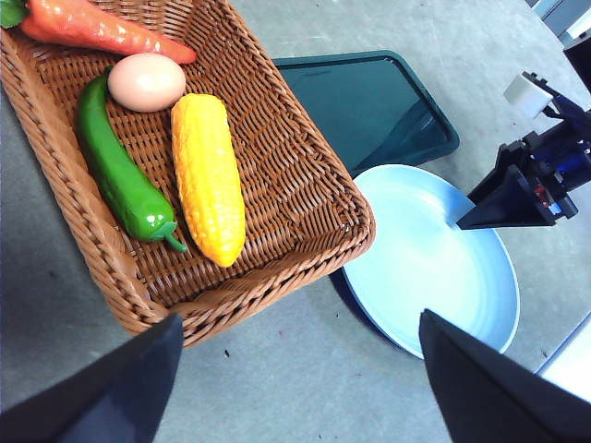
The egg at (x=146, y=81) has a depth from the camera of 319 millimetres.
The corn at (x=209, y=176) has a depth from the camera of 293 millimetres.
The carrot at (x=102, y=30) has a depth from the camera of 314 millimetres.
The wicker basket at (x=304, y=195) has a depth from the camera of 347 millimetres.
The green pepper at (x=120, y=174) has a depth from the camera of 278 millimetres.
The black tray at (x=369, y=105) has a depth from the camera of 494 millimetres.
